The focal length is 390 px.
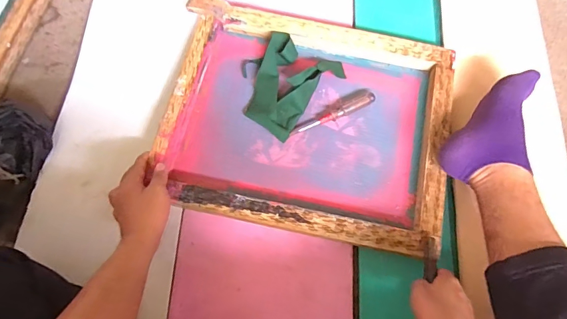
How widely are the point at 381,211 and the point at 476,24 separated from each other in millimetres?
418

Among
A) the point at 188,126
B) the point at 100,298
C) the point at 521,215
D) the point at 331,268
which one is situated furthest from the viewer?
the point at 188,126

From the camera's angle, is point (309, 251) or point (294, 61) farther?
point (294, 61)

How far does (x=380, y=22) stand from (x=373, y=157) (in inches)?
11.02

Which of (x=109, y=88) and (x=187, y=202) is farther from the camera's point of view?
(x=109, y=88)

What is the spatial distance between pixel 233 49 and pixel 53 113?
1.065 feet

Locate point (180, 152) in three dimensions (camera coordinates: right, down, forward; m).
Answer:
(-0.170, -0.013, 0.654)

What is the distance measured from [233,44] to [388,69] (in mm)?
289

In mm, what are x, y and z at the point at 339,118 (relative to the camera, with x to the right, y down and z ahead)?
(99, -73, 667)

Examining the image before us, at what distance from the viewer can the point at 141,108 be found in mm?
681

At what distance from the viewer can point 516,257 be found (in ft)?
1.60

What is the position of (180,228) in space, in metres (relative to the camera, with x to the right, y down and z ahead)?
(-0.158, 0.105, 0.621)

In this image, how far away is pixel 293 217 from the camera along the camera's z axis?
1.971ft

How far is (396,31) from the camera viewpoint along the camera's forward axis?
0.73 metres

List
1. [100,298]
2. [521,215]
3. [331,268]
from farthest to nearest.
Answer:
1. [331,268]
2. [521,215]
3. [100,298]

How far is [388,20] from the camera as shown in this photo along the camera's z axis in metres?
0.74

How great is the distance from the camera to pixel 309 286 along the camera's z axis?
1.953ft

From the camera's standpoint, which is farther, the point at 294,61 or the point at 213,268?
the point at 294,61

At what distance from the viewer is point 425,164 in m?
0.62

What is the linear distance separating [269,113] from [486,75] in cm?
39.7

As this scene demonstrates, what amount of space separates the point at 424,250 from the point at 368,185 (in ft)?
0.43

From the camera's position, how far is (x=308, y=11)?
74.6 centimetres

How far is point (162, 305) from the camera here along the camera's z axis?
592 mm
